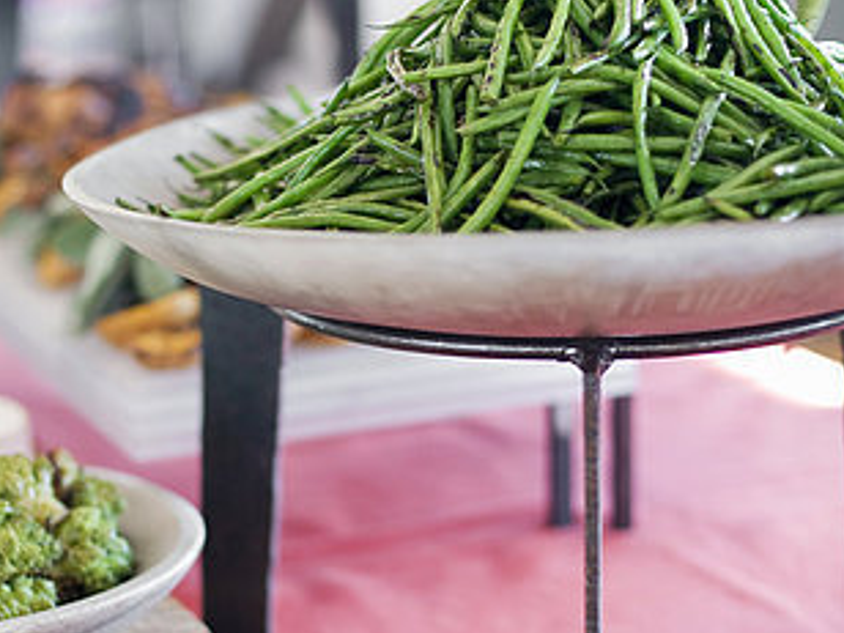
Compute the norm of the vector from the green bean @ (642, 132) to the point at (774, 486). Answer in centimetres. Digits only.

70.8

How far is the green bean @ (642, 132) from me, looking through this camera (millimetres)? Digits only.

1259

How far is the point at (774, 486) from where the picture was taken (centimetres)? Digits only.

191.8

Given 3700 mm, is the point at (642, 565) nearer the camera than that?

yes

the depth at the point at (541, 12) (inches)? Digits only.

52.1

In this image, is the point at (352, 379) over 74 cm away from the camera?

yes

